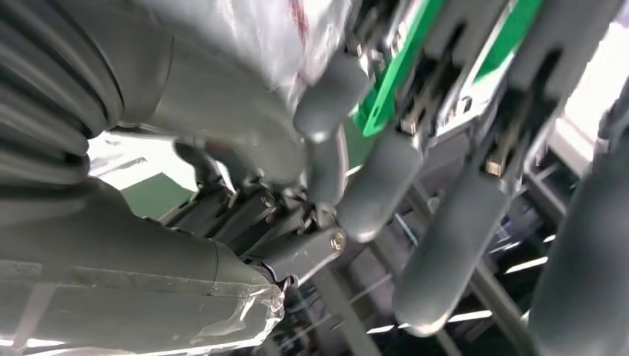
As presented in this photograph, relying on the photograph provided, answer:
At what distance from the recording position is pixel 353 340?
2407 mm

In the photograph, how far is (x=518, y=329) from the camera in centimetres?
245.0
